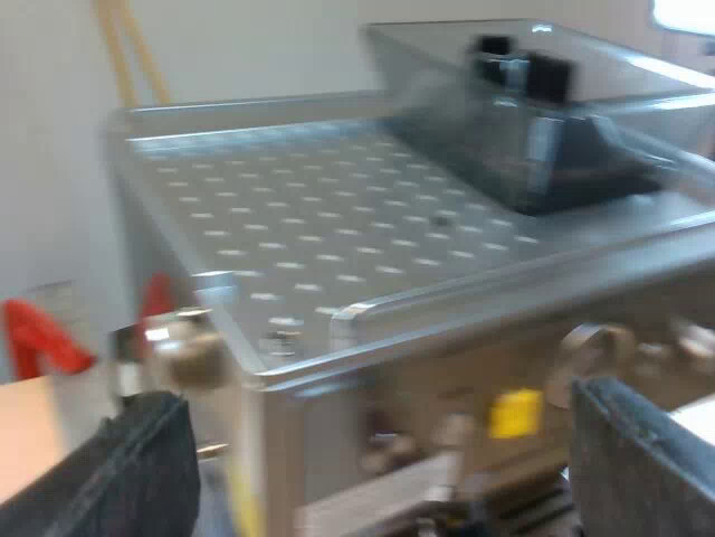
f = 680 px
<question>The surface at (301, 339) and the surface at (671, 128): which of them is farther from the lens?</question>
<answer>the surface at (671, 128)</answer>
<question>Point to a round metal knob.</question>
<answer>(184, 347)</answer>
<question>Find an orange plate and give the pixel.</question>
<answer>no orange plate visible</answer>
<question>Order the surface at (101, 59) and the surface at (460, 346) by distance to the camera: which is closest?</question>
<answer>the surface at (460, 346)</answer>
